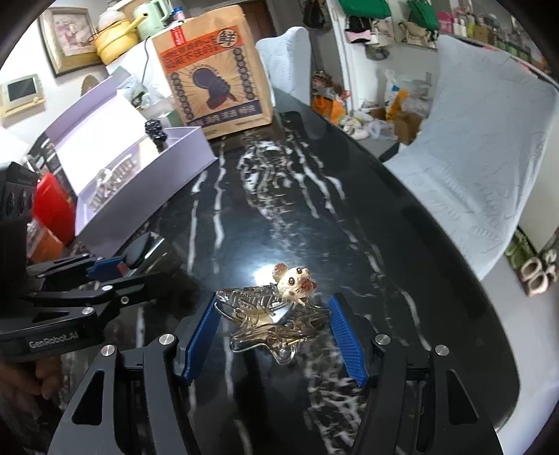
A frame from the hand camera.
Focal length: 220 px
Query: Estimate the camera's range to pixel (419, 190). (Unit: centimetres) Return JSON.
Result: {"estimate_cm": 50.1}
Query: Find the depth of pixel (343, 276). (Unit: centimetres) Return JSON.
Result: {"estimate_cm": 13.9}
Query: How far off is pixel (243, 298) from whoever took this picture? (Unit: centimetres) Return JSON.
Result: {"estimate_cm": 10.8}
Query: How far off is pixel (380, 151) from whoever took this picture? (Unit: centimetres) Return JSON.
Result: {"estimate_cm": 141.0}
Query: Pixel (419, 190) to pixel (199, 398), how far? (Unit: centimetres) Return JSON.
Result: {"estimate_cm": 65.3}
